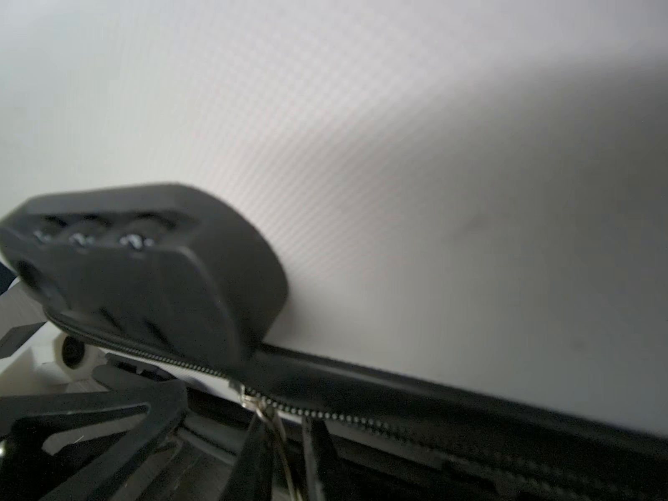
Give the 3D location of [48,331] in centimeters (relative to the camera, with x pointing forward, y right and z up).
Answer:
(14.7, -17.5, -4.7)

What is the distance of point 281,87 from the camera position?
43mm

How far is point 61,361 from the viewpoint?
0.15m

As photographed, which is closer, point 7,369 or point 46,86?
point 46,86

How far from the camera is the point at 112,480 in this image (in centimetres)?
9.1

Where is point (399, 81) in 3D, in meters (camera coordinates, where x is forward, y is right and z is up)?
(0.040, 0.008, 0.021)

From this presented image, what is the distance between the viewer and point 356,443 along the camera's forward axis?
117mm

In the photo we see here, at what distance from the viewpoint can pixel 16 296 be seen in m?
0.36

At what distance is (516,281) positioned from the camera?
1.87 inches

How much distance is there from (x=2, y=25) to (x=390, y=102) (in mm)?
72

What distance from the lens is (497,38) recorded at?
37 millimetres

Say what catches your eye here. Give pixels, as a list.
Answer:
- combination lock (141, 269)

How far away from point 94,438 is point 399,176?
162 millimetres

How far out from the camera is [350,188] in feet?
0.15

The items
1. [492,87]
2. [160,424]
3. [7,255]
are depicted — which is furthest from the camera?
[160,424]

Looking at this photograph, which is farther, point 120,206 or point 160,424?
point 160,424

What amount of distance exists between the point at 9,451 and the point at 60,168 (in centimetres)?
11.9

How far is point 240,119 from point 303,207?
18mm
